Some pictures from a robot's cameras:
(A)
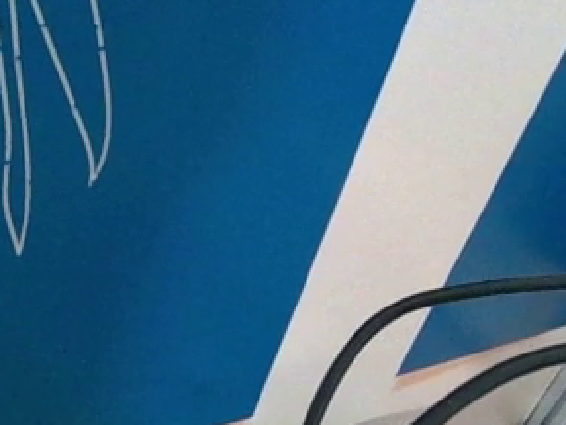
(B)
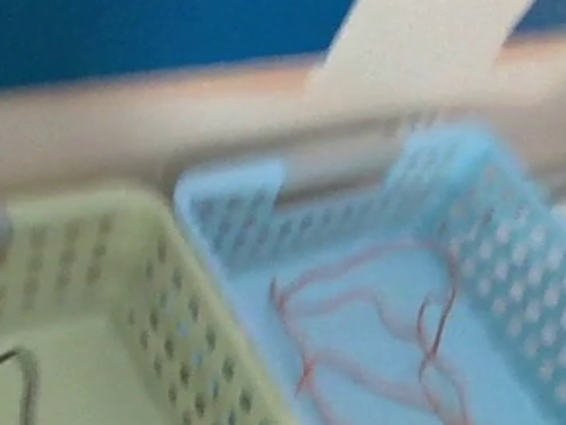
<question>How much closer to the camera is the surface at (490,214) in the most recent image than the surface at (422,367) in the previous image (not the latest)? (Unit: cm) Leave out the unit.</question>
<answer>10.2</answer>
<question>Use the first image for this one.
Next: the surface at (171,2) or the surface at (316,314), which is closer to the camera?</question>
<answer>surface at (171,2)</answer>
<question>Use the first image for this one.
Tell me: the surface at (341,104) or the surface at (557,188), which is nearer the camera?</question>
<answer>surface at (341,104)</answer>
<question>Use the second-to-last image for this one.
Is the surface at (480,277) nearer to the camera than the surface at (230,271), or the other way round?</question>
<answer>surface at (230,271)</answer>
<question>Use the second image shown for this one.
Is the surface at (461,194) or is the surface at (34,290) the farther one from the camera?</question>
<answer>surface at (461,194)</answer>
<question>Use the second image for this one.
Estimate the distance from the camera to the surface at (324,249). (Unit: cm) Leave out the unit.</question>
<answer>43.7</answer>
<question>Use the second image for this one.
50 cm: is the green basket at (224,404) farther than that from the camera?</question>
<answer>Nope</answer>
